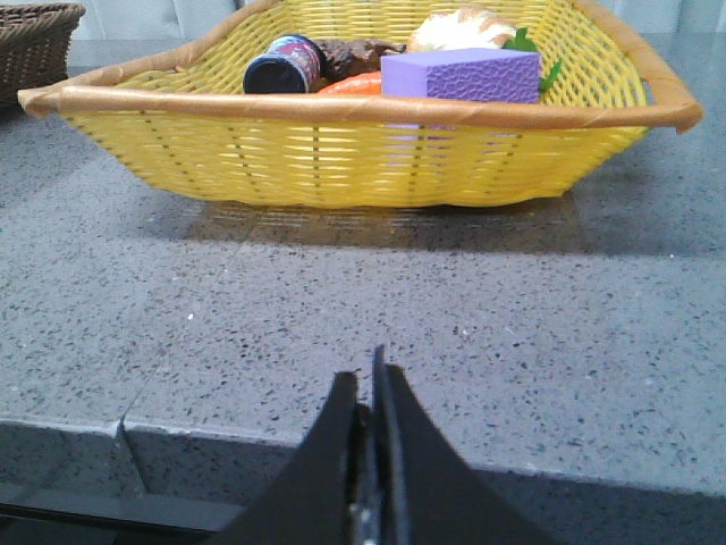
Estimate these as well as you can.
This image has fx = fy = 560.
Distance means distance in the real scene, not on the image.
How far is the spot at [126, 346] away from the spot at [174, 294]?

around 35 millimeters

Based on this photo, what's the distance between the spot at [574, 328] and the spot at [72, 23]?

around 539 millimeters

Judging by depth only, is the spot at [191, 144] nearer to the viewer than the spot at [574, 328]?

no

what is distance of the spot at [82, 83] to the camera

around 283 millimeters

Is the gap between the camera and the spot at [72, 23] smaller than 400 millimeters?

no

